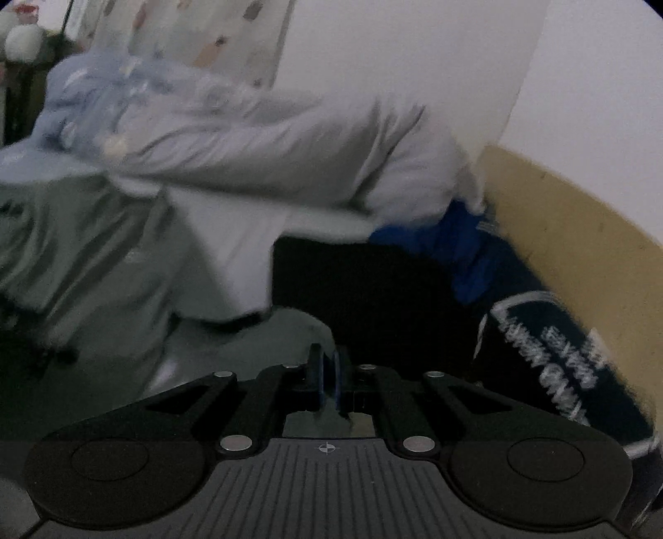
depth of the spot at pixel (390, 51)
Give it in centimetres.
Somewhere near 99.4 cm.
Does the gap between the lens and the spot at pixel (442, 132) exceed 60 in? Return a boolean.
false
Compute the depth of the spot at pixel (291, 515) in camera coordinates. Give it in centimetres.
Somewhere near 3.8 cm.
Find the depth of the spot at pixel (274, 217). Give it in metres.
Around 0.721 m.
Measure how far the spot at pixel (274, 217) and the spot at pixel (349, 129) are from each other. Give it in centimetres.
Approximately 29.0 cm.
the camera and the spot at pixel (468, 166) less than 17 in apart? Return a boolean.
false
